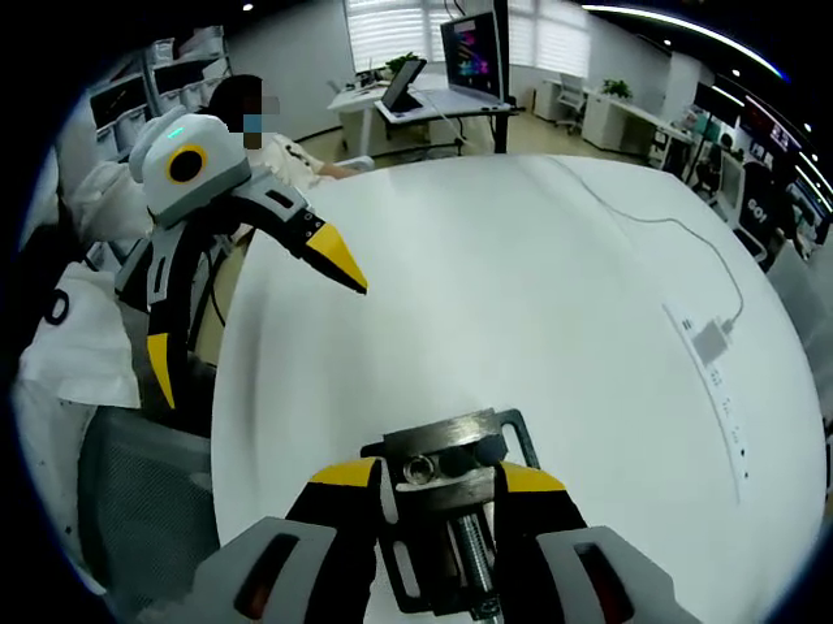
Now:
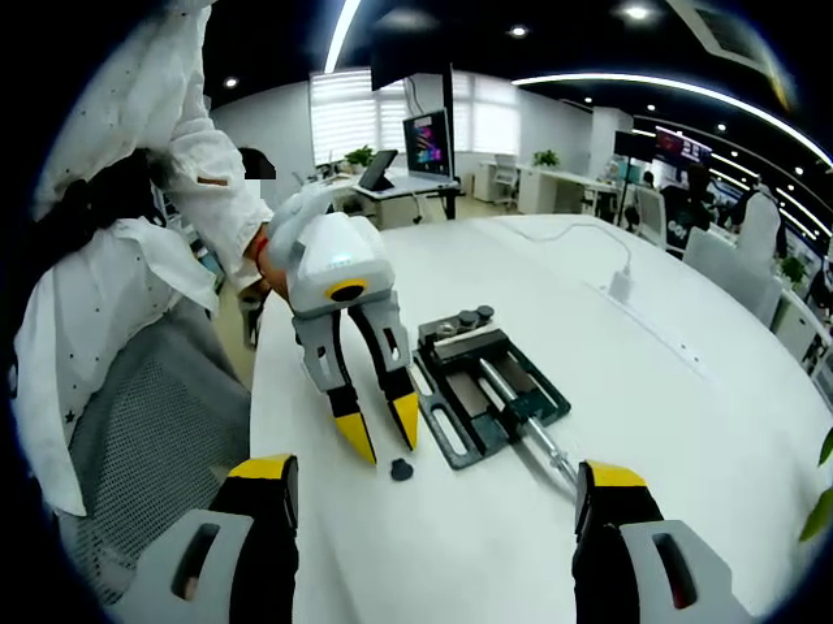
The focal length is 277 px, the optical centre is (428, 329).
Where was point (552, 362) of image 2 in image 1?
[580, 484]
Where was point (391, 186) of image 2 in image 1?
[417, 105]
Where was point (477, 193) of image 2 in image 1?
[537, 109]
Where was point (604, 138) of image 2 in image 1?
[683, 85]
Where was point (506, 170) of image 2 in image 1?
[572, 93]
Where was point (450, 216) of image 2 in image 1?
[500, 144]
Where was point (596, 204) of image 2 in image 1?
[668, 150]
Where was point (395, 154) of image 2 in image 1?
[421, 66]
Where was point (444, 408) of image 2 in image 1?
[406, 543]
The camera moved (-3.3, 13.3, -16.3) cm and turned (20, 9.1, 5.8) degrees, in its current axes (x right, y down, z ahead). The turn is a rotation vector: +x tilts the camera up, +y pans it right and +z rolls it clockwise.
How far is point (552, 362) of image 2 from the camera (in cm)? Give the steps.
In image 1: (580, 484)
Lens distortion: too large to triangulate
Estimated depth: about 30.6 cm
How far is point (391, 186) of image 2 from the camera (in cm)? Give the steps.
In image 1: (417, 105)
Lens distortion: too large to triangulate
Estimated depth: about 75.1 cm
